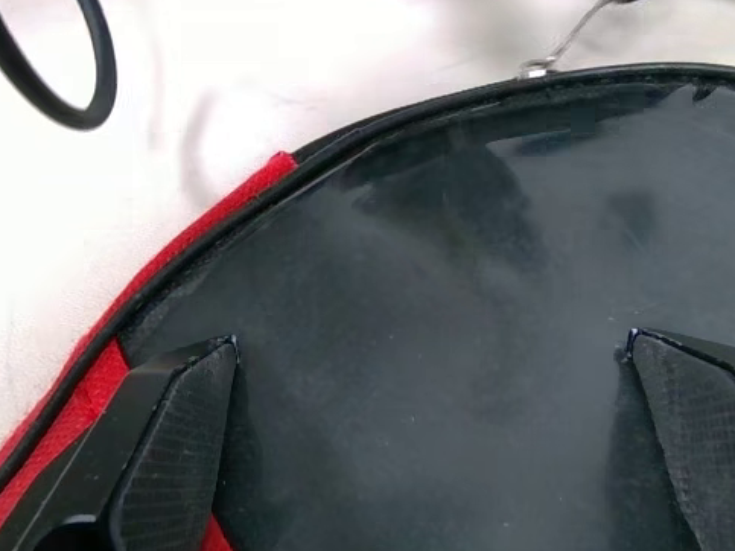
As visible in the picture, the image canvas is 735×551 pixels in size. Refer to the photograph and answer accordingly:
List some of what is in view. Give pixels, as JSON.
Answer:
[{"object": "black cable", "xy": [6, 50]}, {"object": "thin chain", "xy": [588, 15]}]

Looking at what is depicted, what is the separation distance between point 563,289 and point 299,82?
0.086 metres

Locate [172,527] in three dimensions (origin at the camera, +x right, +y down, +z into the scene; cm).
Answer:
(-2.3, 3.0, 7.0)

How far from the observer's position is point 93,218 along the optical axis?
12.9 cm

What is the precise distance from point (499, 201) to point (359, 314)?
3.8cm

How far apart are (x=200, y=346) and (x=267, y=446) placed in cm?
2.0

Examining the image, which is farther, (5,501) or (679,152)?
(679,152)

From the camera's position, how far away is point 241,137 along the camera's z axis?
143 millimetres

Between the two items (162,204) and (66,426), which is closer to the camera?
(66,426)

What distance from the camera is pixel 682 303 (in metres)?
0.114

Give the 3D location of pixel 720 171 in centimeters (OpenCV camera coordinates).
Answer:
(7.6, -2.3, 13.0)

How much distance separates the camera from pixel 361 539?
88 mm

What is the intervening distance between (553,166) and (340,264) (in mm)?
51

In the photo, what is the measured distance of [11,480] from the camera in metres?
0.088

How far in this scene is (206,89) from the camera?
152 millimetres

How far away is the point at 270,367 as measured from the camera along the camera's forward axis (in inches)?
4.06

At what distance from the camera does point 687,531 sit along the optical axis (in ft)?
0.292
